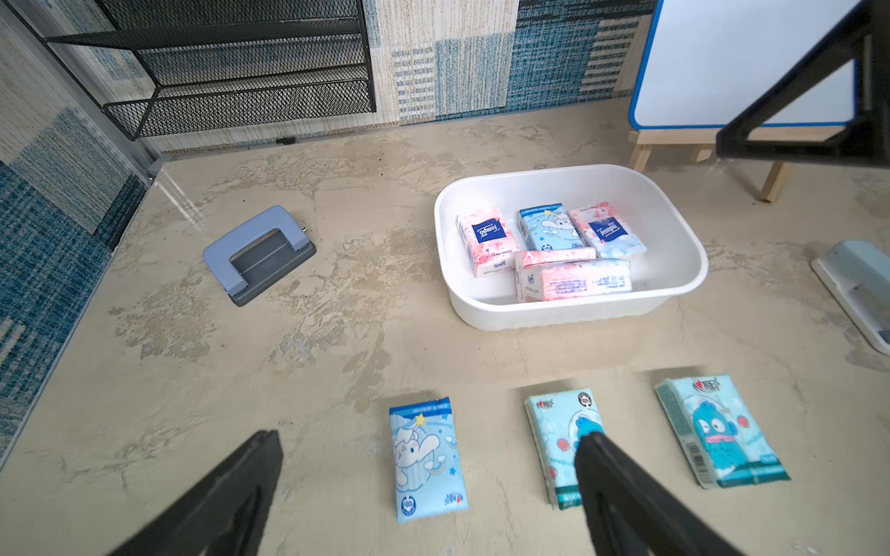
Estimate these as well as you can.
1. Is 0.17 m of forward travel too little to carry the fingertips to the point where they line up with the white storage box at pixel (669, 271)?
Yes
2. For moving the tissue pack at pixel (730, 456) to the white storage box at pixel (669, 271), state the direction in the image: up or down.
Up
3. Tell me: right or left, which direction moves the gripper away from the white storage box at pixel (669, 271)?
Left
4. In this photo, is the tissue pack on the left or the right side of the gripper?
Right
